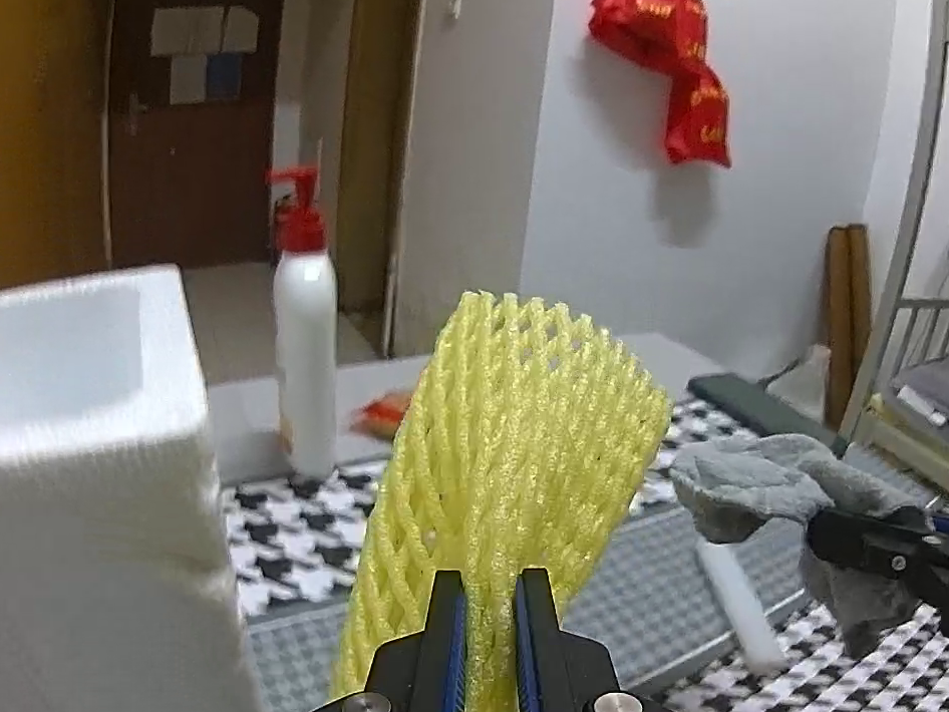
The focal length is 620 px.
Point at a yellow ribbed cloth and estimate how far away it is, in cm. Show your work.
Location: (531, 433)
Endpoints: (378, 493), (588, 575)
Apparent span = sqrt((588 - 378)^2 + (575 - 493)^2) = 225 px
Actual span: about 4.9 cm
Distance = focal length * actual span / apparent span = 620 * 4.9 / 225 = 13.5 cm
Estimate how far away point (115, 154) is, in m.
2.88
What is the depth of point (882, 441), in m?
1.33
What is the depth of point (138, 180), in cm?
302.7
